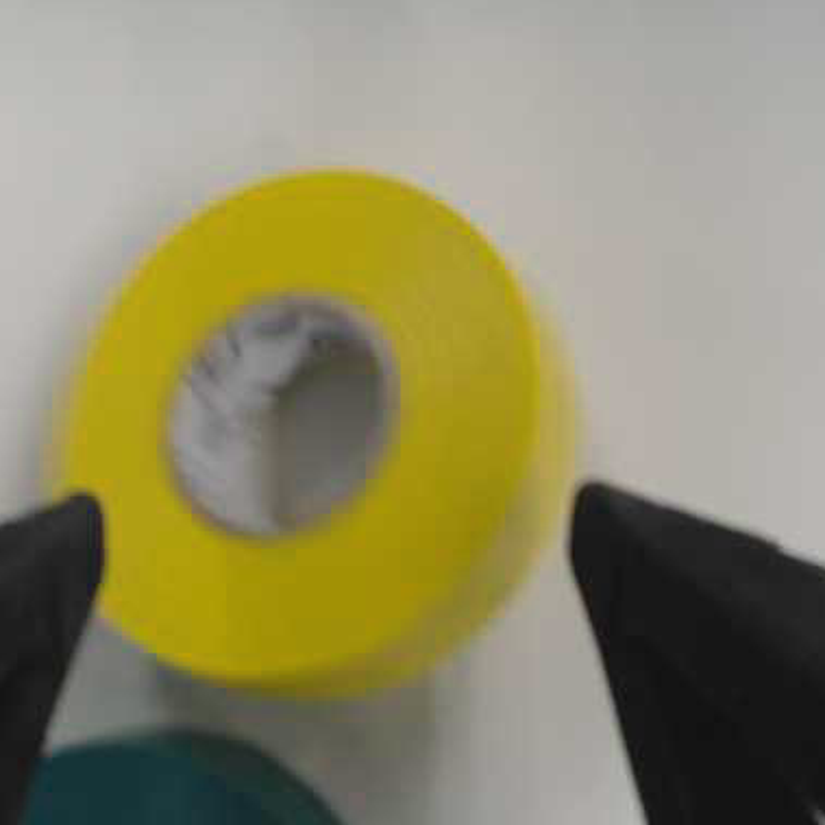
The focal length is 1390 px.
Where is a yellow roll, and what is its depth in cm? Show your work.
Pixel: (347, 604)
Endpoints: (160, 659), (467, 225)
Size in pixels = sqrt((467 - 160)**2 + (659 - 225)**2) = 532 px
True size ~ 6.7 cm
Depth = focal length * true size / size in pixels = 1390 * 6.7 / 532 = 17.5 cm
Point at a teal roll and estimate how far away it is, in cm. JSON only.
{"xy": [188, 806], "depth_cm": 19.4}
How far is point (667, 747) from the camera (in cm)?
13.5
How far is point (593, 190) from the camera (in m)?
0.206
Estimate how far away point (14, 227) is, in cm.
23.7
